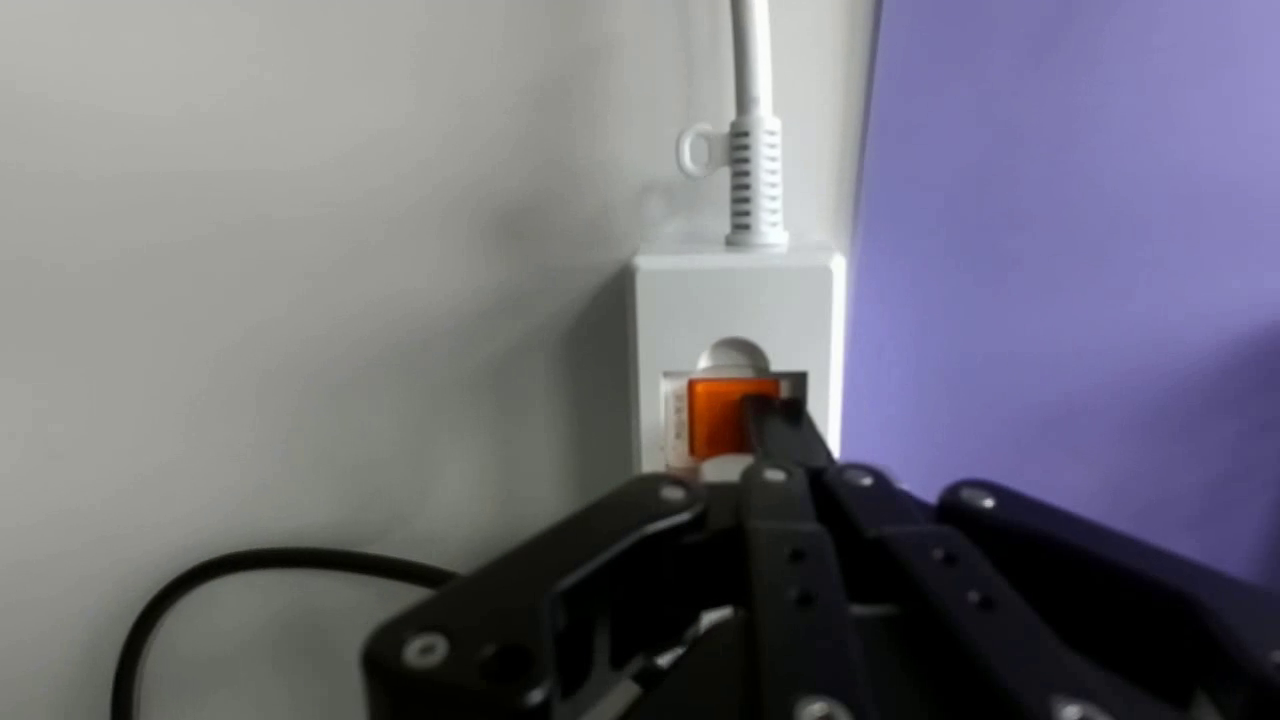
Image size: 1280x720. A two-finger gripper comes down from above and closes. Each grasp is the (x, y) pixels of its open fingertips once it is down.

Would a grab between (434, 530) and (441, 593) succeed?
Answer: Yes

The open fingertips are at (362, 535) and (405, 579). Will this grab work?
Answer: No

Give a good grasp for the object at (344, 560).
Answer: [[340, 517], [355, 594]]

